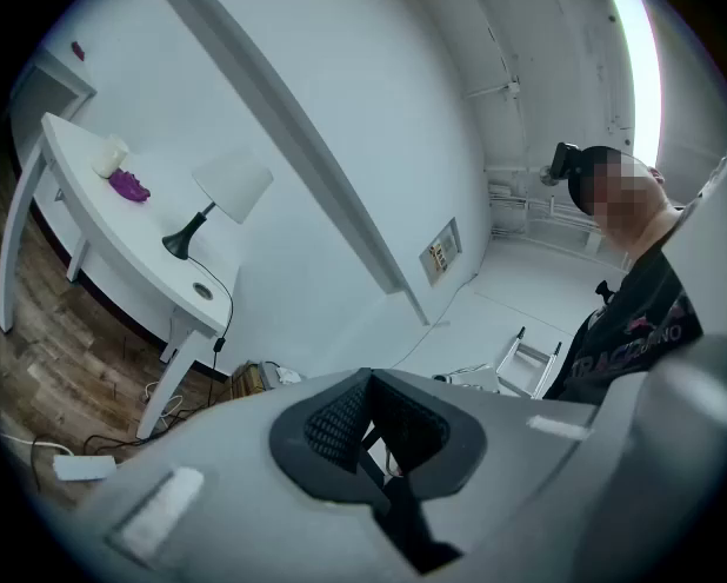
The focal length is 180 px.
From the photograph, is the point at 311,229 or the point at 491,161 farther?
the point at 491,161

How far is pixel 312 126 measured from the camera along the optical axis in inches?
24.44

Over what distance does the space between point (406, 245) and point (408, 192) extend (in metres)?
0.355

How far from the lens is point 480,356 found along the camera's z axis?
54.67 inches

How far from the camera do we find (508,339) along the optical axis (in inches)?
52.51

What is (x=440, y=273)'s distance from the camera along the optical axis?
5.211 ft

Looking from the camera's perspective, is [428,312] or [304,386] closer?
[304,386]

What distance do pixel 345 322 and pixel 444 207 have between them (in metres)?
1.199

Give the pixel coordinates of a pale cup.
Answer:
(111, 158)

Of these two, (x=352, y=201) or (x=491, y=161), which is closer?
(x=352, y=201)

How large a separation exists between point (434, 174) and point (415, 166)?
20.9 cm

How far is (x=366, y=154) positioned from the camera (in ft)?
2.624

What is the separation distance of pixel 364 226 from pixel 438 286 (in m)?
0.948

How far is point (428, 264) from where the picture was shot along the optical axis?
1436 mm

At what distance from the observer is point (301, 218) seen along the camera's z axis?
890 millimetres

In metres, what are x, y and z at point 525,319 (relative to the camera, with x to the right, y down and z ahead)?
(1.543, 0.292, 1.340)

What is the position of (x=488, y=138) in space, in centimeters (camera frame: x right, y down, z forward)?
(121.7, -148.3, 115.2)

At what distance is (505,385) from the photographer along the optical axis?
42.59 inches
